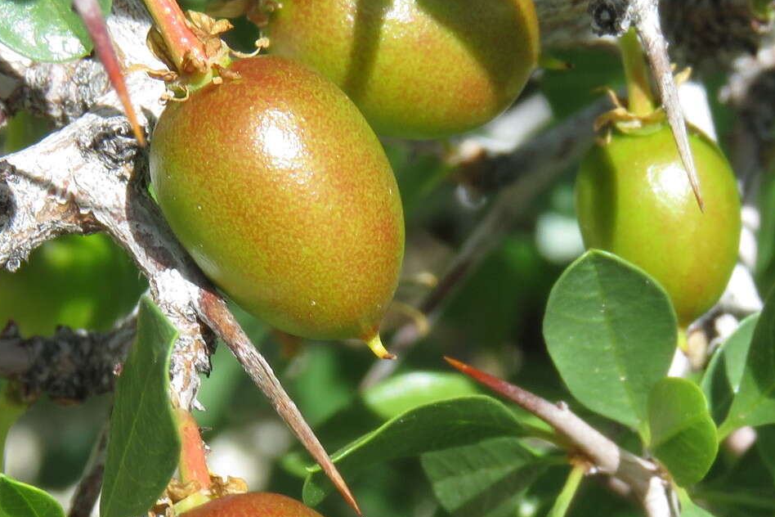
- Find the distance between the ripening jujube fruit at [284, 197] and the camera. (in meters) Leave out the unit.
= 0.107
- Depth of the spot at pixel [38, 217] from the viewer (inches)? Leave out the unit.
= 4.6
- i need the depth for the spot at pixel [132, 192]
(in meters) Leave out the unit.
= 0.120
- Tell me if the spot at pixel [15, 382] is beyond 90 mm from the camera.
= yes
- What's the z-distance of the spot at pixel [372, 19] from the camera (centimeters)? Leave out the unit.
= 12.0
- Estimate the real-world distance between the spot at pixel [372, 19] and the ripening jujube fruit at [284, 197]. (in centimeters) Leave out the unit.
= 1.8
